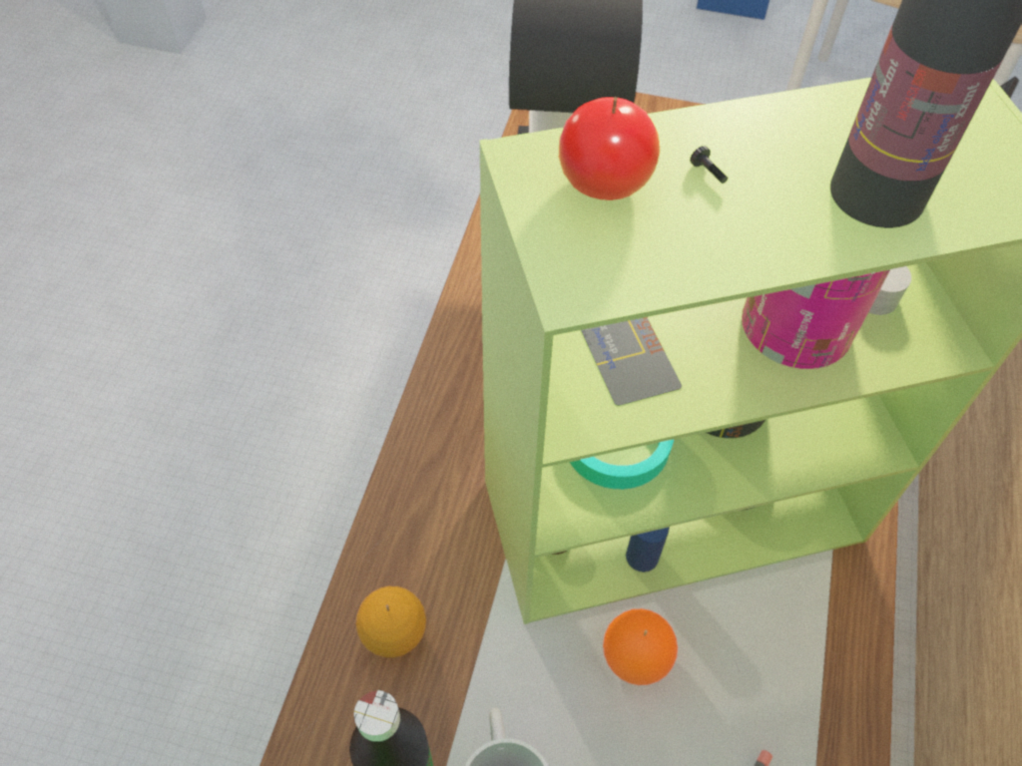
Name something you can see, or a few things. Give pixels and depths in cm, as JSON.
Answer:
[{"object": "mug", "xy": [504, 748], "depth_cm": 77.7}, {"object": "card", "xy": [631, 360], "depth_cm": 72.2}]

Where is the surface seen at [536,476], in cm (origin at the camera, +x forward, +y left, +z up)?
(68.4, -1.8, -6.7)

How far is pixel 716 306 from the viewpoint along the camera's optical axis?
29.69 inches

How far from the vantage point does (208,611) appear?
5.266 ft

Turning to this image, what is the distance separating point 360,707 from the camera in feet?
2.172

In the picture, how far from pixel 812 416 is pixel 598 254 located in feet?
1.300

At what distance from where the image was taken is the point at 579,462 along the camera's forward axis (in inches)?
32.67

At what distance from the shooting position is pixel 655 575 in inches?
37.72

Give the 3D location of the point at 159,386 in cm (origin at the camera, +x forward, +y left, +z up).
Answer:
(185.8, 68.4, -0.7)

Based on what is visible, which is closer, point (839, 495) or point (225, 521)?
point (839, 495)

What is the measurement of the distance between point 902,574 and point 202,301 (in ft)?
4.748

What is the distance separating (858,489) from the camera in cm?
97.0

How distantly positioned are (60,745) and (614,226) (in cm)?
134.6

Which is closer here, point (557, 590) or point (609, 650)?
point (609, 650)

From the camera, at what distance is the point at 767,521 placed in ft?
3.261

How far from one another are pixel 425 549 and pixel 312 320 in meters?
1.068

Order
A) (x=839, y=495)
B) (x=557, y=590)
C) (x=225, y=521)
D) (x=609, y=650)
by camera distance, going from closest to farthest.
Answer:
(x=609, y=650)
(x=557, y=590)
(x=839, y=495)
(x=225, y=521)

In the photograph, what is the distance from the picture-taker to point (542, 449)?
25.72 inches
